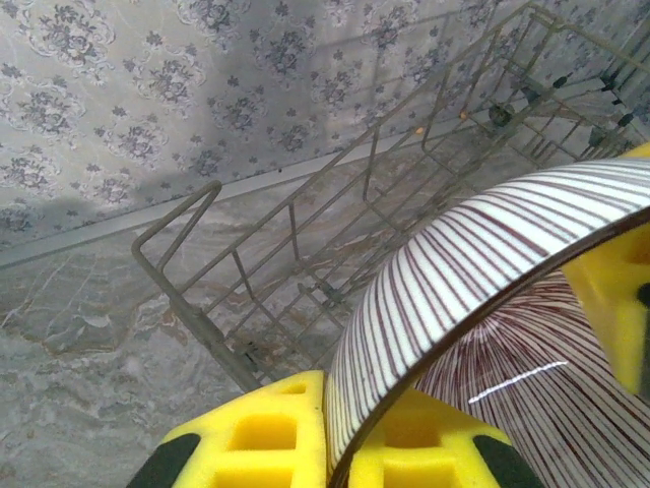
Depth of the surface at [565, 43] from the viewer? About 54.7 centimetres from the camera.
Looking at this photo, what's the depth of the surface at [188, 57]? 36.8 centimetres or so.
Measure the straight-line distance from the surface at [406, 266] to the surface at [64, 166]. 46.9 centimetres
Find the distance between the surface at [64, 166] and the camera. About 42.2 centimetres.
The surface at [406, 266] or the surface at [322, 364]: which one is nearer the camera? Closer: the surface at [406, 266]
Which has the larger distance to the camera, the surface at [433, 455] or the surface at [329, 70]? The surface at [329, 70] is deeper.
